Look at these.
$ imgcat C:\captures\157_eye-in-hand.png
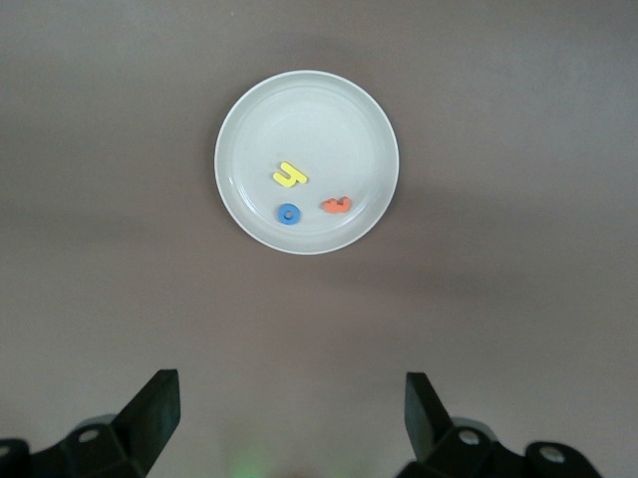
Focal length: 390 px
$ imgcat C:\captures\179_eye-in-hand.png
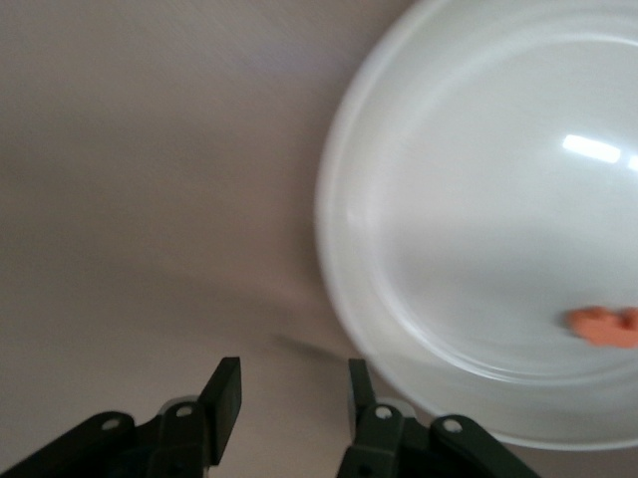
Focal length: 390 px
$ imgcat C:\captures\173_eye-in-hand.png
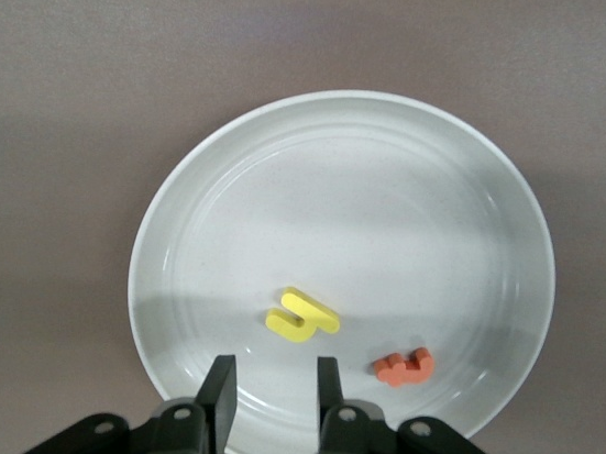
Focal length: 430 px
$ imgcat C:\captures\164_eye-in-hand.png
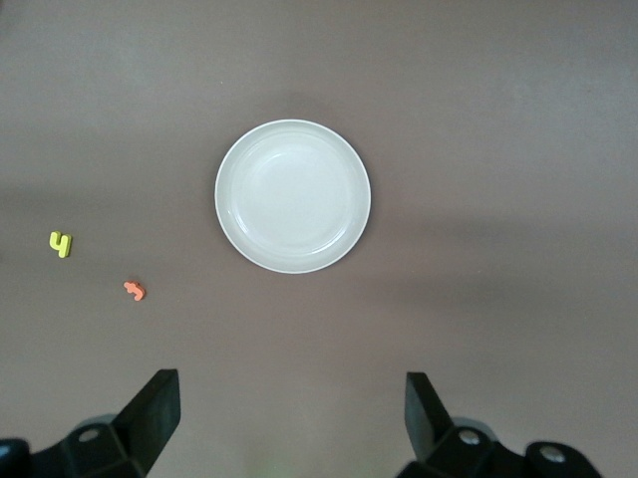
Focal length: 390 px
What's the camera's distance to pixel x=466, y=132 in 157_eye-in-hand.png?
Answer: Pixel x=466, y=132 in 157_eye-in-hand.png sits about 43.5 centimetres away.
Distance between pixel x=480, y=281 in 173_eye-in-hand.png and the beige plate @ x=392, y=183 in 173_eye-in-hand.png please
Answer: Close to 6.8 centimetres.
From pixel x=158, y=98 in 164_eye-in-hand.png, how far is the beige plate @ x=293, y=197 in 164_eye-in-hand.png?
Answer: Around 21.2 centimetres.
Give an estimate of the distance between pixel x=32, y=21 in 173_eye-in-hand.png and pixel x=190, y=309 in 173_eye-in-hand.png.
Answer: roughly 14.9 centimetres
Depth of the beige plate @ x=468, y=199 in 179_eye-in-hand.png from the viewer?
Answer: I'd estimate 16.4 centimetres.
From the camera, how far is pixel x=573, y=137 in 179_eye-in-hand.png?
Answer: Roughly 15.3 centimetres from the viewpoint.
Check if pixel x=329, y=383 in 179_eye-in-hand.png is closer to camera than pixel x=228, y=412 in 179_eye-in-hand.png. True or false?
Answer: False
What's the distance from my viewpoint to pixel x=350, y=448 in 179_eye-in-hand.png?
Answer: Around 9.3 centimetres.
